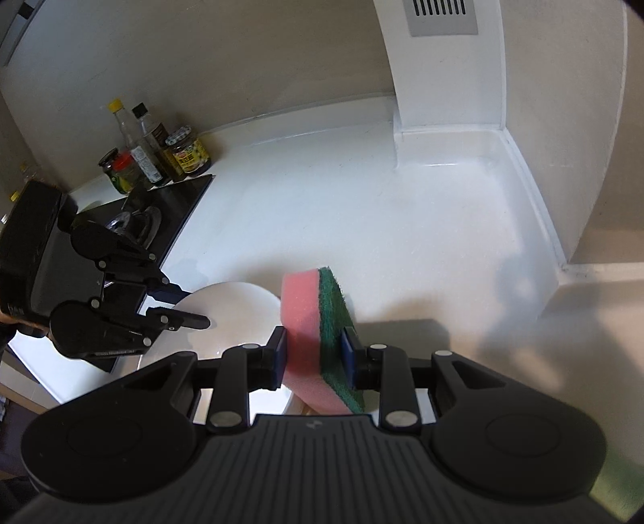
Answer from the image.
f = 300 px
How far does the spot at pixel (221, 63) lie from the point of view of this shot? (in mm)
459
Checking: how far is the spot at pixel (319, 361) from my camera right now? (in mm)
124
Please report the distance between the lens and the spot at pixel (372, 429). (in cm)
5.4
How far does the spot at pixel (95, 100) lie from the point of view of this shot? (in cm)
53.0
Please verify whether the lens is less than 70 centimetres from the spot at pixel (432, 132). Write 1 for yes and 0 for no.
1
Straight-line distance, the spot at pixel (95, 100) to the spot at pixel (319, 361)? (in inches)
33.6
